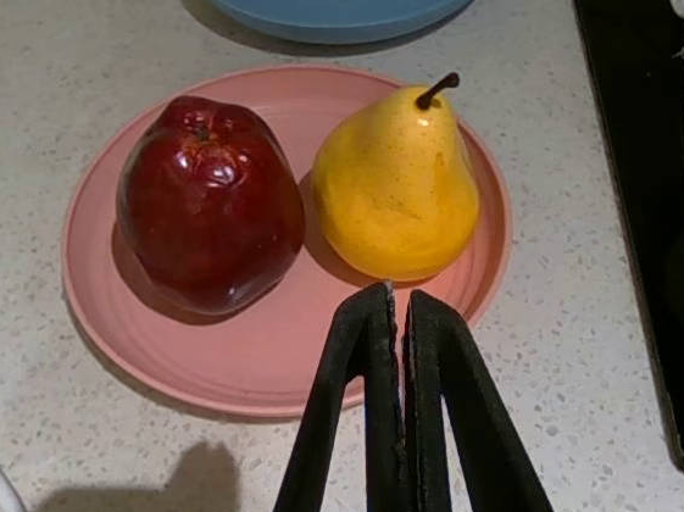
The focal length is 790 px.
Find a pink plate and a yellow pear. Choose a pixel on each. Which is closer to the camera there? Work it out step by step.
Pink plate: at (261, 366), depth ~ 32.5 cm
Yellow pear: at (395, 183), depth ~ 29.4 cm
Comparison: 29.4 < 32.5
Answer: yellow pear
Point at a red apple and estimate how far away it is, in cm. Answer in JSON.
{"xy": [207, 201], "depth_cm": 28.0}
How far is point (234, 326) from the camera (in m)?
0.335
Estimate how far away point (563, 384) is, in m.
0.324
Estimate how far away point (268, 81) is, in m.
0.397
